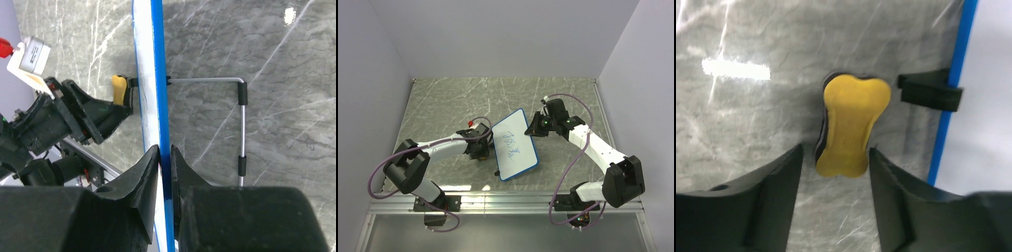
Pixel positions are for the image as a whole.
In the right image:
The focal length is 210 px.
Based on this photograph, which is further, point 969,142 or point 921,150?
point 921,150

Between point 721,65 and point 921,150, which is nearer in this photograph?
point 721,65

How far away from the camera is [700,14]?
104 mm

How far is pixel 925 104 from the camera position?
12.0 cm

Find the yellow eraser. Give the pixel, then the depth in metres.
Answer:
(852,126), 0.128 metres

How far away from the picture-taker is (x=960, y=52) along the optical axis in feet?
0.36

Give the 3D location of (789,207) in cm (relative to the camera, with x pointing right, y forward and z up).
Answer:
(-3.1, 11.8, -4.6)

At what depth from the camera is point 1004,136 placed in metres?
0.11

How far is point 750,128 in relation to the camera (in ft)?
0.46

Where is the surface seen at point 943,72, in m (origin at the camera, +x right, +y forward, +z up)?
(0.064, 0.131, 0.035)

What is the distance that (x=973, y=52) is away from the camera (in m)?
0.10

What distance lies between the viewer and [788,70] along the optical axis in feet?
0.40

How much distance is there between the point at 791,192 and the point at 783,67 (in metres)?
0.07

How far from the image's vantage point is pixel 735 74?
0.395 feet

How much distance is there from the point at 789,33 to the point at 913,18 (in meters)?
0.07

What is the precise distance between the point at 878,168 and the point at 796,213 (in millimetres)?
116

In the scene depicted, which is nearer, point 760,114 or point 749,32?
point 749,32

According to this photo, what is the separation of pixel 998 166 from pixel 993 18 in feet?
0.27
